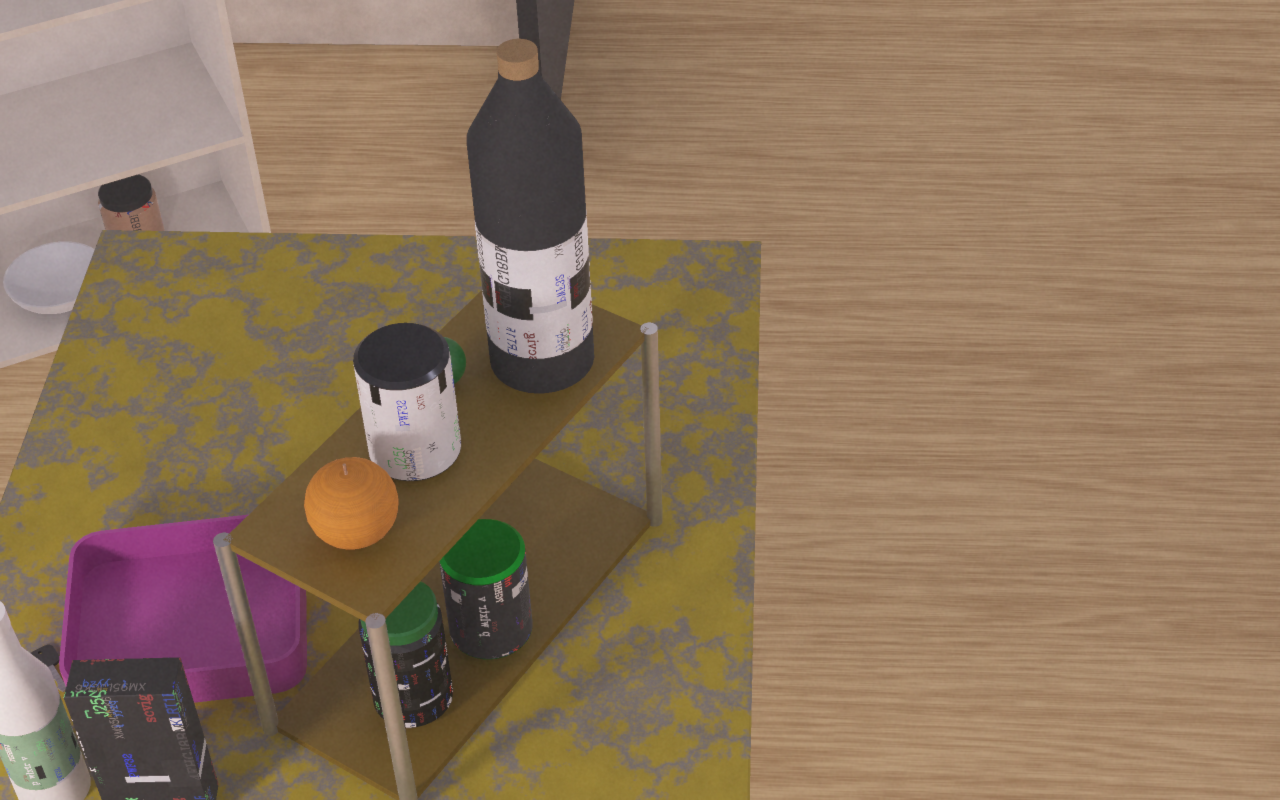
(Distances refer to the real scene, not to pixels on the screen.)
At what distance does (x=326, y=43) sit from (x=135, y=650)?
1957 millimetres

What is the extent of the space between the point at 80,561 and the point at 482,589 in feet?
1.33

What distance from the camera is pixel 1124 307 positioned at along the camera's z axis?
3.04 metres

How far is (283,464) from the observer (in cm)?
197.0

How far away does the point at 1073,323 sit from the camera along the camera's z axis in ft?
9.92

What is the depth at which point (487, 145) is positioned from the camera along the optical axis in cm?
151.8

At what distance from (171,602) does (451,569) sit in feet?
0.98

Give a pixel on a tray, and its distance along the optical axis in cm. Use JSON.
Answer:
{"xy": [179, 607], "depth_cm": 184.3}

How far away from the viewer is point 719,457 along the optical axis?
196.2 centimetres

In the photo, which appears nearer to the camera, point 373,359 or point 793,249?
point 373,359

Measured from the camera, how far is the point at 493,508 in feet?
6.27

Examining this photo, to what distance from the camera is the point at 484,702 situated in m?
1.75

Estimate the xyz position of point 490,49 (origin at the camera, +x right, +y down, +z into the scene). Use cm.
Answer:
(-26.1, -61.2, 355.2)

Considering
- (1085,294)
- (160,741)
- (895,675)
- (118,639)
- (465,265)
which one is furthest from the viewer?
(1085,294)

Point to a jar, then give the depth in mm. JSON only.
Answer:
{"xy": [415, 658], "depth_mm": 1666}

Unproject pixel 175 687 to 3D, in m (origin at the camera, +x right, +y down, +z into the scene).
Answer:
(-0.358, 0.222, 1.568)

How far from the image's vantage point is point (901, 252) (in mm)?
3145

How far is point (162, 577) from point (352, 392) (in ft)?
0.93

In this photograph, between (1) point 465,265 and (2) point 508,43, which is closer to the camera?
(2) point 508,43
